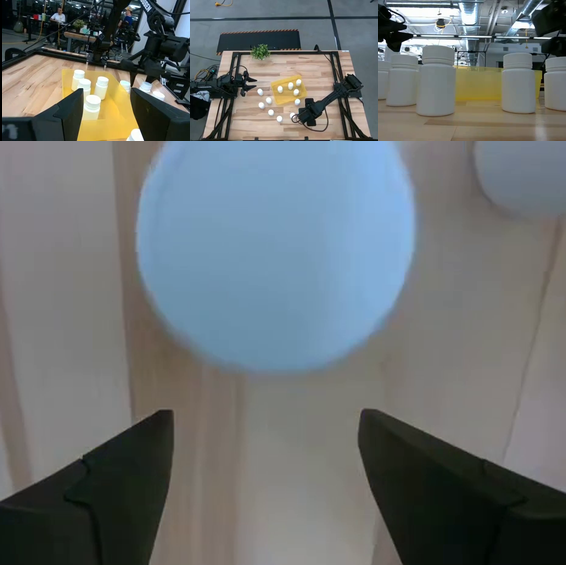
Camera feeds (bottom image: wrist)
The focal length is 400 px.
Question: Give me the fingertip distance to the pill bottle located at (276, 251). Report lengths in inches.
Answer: 2.7 inches

